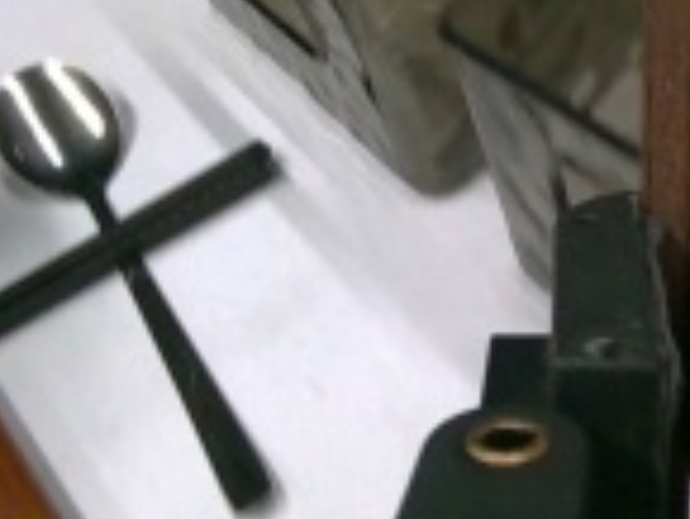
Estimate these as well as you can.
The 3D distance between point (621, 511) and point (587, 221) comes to 3.0 cm.
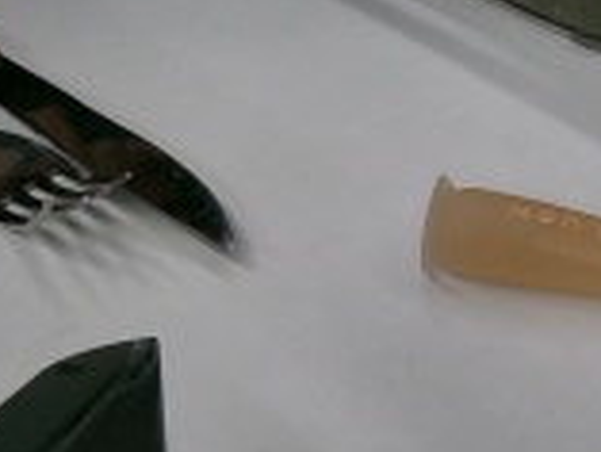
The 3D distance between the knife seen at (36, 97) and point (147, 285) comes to 7.3 cm.
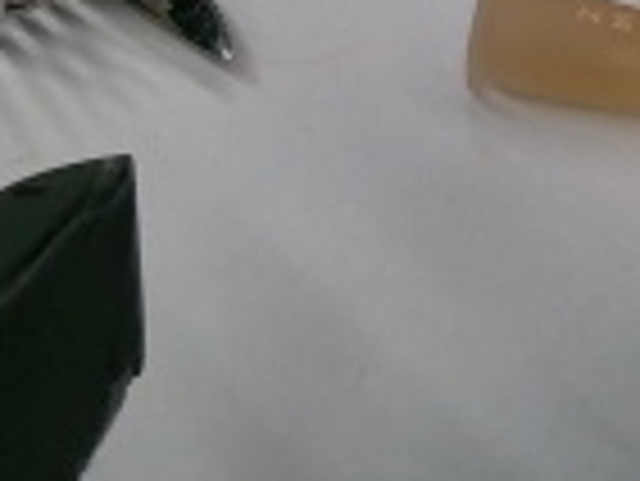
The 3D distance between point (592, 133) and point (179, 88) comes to 7.2 cm.
